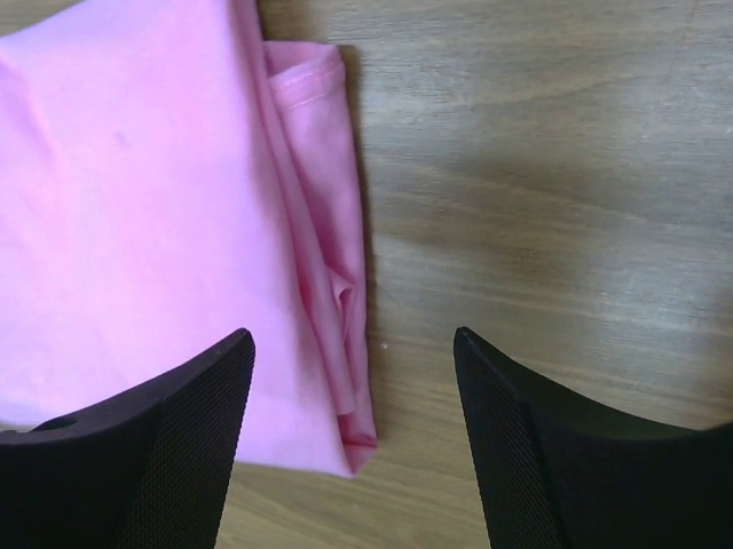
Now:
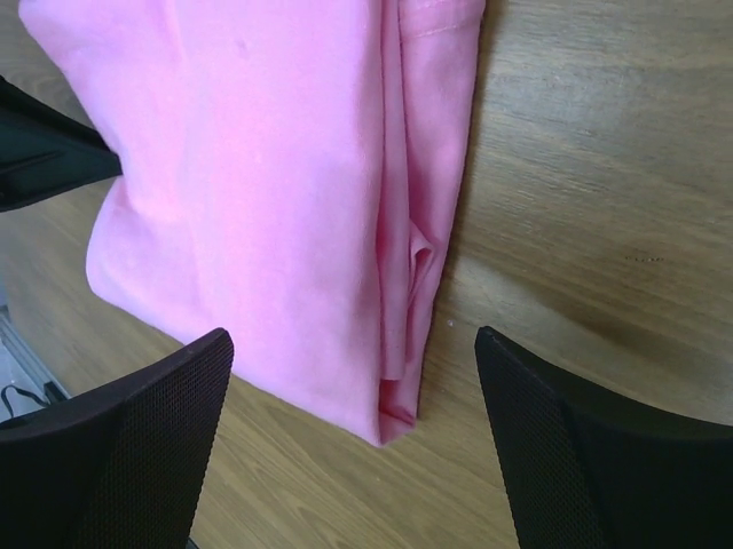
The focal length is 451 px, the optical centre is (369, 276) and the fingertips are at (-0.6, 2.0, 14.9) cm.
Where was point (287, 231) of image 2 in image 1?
[213, 301]
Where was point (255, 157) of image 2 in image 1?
[161, 241]
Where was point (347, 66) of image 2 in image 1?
[234, 146]
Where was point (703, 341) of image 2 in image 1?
[587, 308]
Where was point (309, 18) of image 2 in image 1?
[187, 106]
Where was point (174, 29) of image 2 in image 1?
[44, 130]
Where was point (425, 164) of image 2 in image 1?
[327, 214]
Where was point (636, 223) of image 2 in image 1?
[514, 227]
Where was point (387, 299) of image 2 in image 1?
[324, 341]
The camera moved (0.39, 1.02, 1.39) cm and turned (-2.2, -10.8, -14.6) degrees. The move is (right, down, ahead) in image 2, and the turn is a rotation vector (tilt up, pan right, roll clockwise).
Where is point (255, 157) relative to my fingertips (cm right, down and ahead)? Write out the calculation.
In image 1: (161, 241)
Lens distortion: small
Without the rotation = (161, 241) rotated by (2.2, 10.8, 14.6) degrees = (272, 188)
Disparity in y = 188 - 157 = 31 px
Pixels from centre = 188 - 276 = -88 px
Depth = (focal length · move down - pixels from centre · move ahead) / disparity = (451 · 1.02 - (-88) · 1.39) / 31 = (460.02 - (-122.32)) / 31 = 582.34 / 31 = 18.8 cm
Right of the camera = (x - centre x) · depth / focal length = (255 - 369) · 18.8 / 451 = -4.8 cm
Down from the camera = (y - centre y) · depth / focal length = (157 - 276) · 18.8 / 451 = -5.0 cm
From the fingertips = (right, down, depth) - fingertips = (-4.8, -5.0, 18.8) - (-0.6, 2.0, 14.9) = (-4.2, -7.0, 3.9) cm
Is that point where the fingertips would close? no
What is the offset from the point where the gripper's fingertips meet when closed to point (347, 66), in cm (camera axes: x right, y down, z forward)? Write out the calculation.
In image 1: (234, 146)
Lens distortion: small
Without the rotation = (234, 146) rotated by (2.2, 10.8, 14.6) degrees = (359, 113)
Disparity in y = 113 - 66 = 47 px
Pixels from centre = 113 - 276 = -163 px
Depth = (focal length · move down - pixels from centre · move ahead) / disparity = (451 · 1.02 - (-163) · 1.39) / 47 = (460.02 - (-226.57)) / 47 = 686.59 / 47 = 14.6 cm
Right of the camera = (x - centre x) · depth / focal length = (347 - 369) · 14.6 / 451 = -0.7 cm
Down from the camera = (y - centre y) · depth / focal length = (66 - 276) · 14.6 / 451 = -6.8 cm
From the fingertips = (right, down, depth) - fingertips = (-0.7, -6.8, 14.6) - (-0.6, 2.0, 14.9) = (-0.1, -8.8, -0.3) cm
Is that point where the fingertips would close? no
